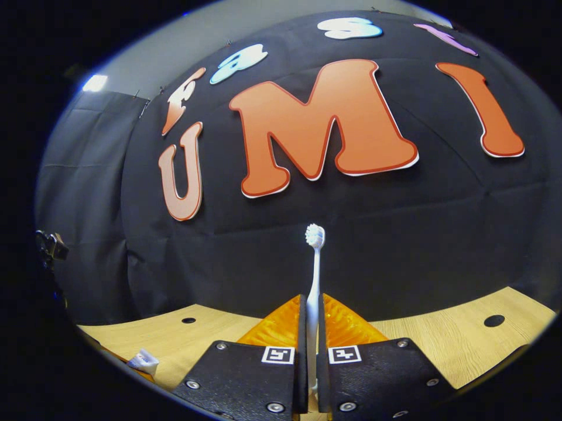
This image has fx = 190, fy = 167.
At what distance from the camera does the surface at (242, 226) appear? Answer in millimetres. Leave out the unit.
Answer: 431
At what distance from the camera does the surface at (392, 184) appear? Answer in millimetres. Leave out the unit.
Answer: 276
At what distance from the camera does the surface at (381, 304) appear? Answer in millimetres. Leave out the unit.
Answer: 314
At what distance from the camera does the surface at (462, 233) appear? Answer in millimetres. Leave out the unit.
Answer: 222
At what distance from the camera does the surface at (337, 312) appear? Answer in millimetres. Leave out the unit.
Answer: 104
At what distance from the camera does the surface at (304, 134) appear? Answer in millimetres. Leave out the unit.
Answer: 325
